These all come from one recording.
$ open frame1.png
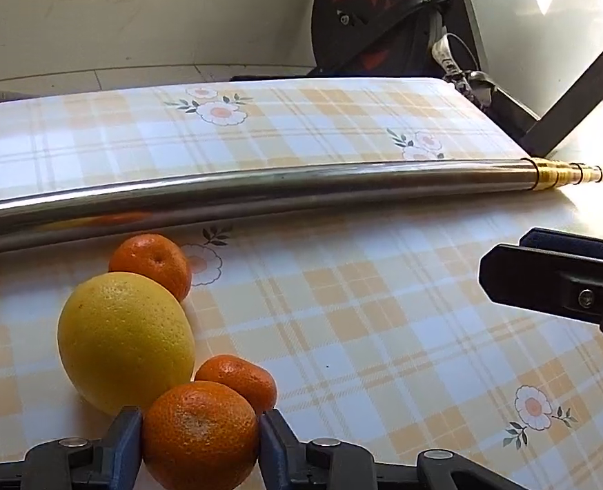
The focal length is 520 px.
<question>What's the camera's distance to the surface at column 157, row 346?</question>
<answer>18.4 centimetres</answer>
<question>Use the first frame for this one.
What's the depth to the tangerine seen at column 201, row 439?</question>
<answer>12.5 centimetres</answer>
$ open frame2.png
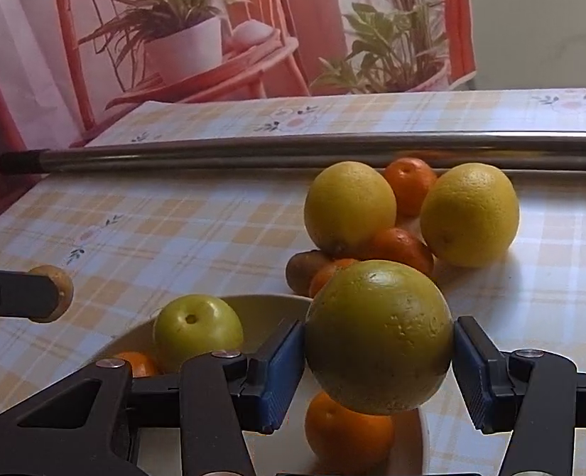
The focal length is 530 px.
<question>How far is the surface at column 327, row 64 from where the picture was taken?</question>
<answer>102.2 centimetres</answer>
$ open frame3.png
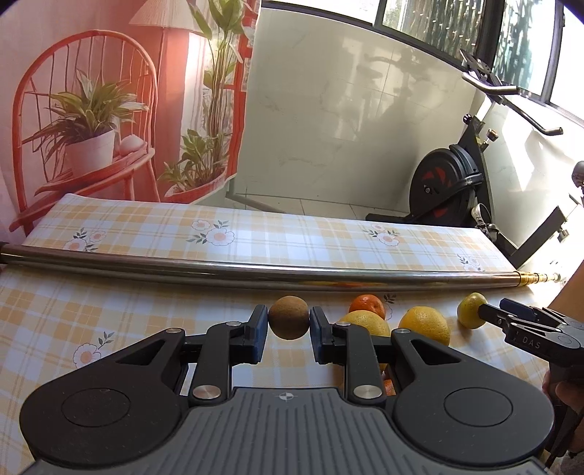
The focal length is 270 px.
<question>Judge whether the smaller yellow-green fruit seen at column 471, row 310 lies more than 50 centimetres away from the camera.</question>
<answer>no</answer>
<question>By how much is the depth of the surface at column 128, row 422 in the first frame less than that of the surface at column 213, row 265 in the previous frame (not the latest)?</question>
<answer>24.7 centimetres</answer>
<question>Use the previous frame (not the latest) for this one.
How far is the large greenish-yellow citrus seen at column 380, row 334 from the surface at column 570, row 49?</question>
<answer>140.3 centimetres</answer>
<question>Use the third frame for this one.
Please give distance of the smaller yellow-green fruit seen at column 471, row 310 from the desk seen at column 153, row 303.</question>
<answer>37.3 centimetres</answer>
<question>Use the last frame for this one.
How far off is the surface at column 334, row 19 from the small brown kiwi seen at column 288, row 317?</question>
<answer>135.4 centimetres</answer>
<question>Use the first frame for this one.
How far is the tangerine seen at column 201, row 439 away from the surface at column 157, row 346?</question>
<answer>6.7 centimetres</answer>
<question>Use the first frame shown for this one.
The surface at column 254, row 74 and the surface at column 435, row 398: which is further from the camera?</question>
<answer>the surface at column 254, row 74</answer>
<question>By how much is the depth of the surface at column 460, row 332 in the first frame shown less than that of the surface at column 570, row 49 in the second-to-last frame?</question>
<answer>90.7 centimetres</answer>
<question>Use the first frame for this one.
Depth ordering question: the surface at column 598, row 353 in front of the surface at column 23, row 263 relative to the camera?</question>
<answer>no</answer>
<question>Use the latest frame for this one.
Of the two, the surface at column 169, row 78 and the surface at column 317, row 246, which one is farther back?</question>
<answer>the surface at column 169, row 78</answer>
